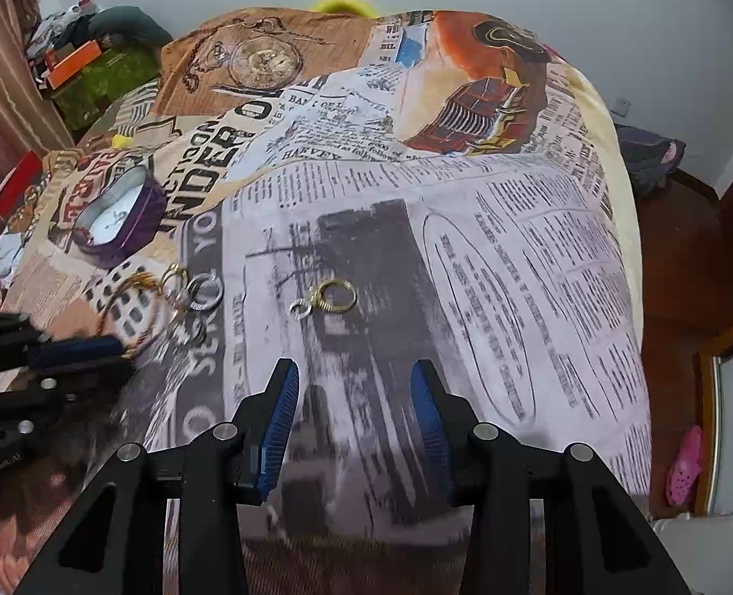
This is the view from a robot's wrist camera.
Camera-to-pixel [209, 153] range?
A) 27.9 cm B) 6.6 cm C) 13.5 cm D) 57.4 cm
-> A
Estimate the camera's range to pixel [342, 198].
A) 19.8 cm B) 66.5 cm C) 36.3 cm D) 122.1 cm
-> A
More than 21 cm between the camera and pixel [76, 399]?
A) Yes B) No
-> B
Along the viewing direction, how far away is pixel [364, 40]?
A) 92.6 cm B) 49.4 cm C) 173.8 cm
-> B
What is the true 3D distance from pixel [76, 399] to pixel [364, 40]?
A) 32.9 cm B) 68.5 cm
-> B
